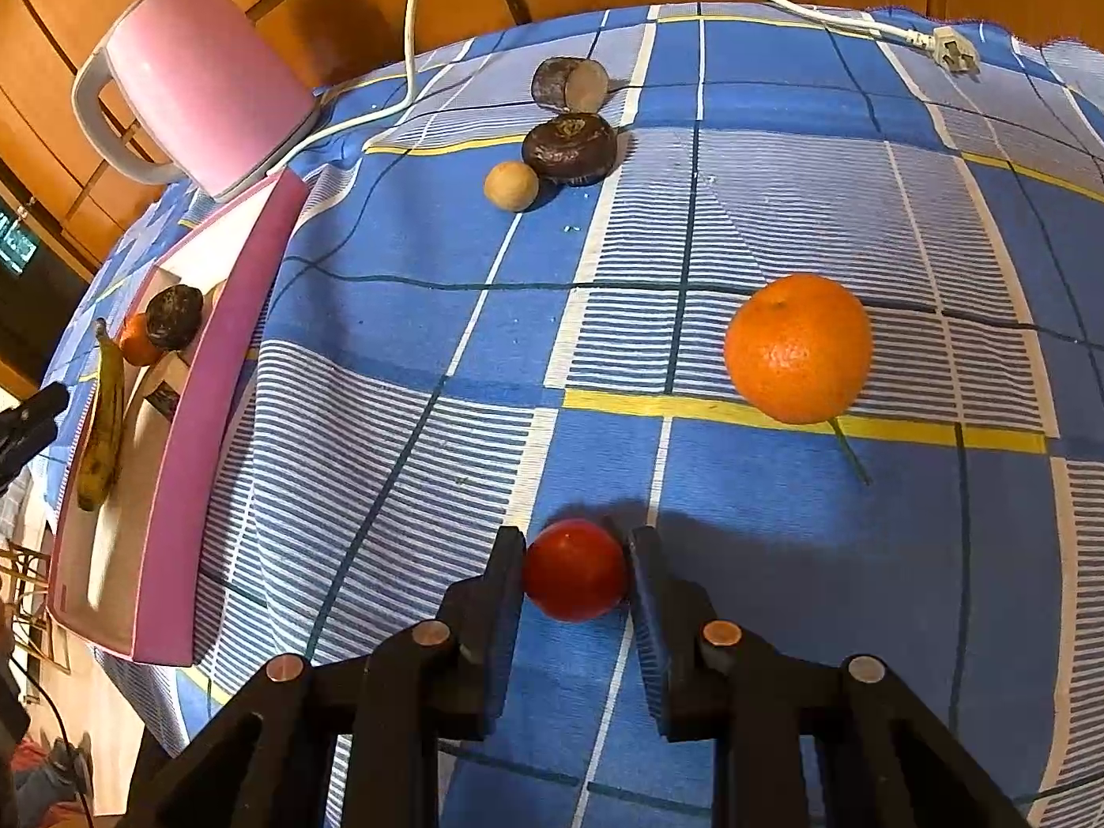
The small red fruit @ (x=574, y=563) — how wide is it in reality?
A: 5.0 cm
B: 2.6 cm
Answer: B: 2.6 cm
What depth would a depth sensor at the camera report for the large orange @ (x=797, y=342)?
A: 7.1 cm
B: 10.8 cm
Answer: B: 10.8 cm
